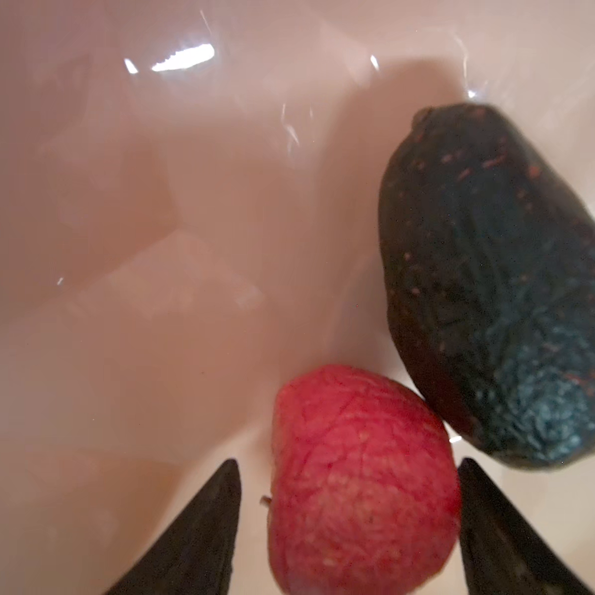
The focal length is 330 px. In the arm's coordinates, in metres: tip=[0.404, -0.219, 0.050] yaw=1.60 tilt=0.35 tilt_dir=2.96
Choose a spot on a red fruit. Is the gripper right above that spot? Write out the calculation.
Red fruit: at (366, 492)
Spot straight below the gripper: (342, 484)
Offset right in the picture ≈ 0.004 m
Offset up in the picture ≈ 0.012 m (measured in the arm's xy plane; from this camera angle, the point appears below the landing spot)
Picture right, in the arm's axes = (cos(yaw), sin(yaw)) = (cos(1.60), sin(1.60)) = (-0.029, 1.000)
Picture up, in the arm's axes = (-sin(yaw), cos(yaw)) = (-1.000, -0.029)
Move = offset right × picture right + offset up × picture up = 0.004 × (-0.029, 1.000) + 0.012 × (-1.000, -0.029) = (-0.012, 0.004) m
New position = tip + move = (0.404, -0.219) + (-0.012, 0.004) = (0.392, -0.215) m
Length of the move = √((-0.012)² + 0.004²) = 0.013 m
Lined up (within 0.02 m)? 0.013 < 0.02, so yes
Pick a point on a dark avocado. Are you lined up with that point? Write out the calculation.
Dark avocado: at (462, 261)
Spot straight below the gripper: (342, 484)
Offset right in the picture ≈ 0.027 m
Offset up in the picture ≈ 0.059 m
Picture right, in the arm's axes = (cos(yaw), sin(yaw)) = (cos(1.60), sin(1.60)) = (-0.029, 1.000)
Picture up, in the arm's axes = (-sin(yaw), cos(yaw)) = (-1.000, -0.029)
Move = offset right × picture right + offset up × picture up = 0.027 × (-0.029, 1.000) + 0.059 × (-1.000, -0.029) = (-0.060, 0.025) m
New position = tip + move = (0.404, -0.219) + (-0.060, 0.025) = (0.344, -0.194) m
Length of the move = √((-0.060)² + 0.025²) = 0.065 m
Lined up (within 0.02 m)? 0.065 ≥ 0.02, so no
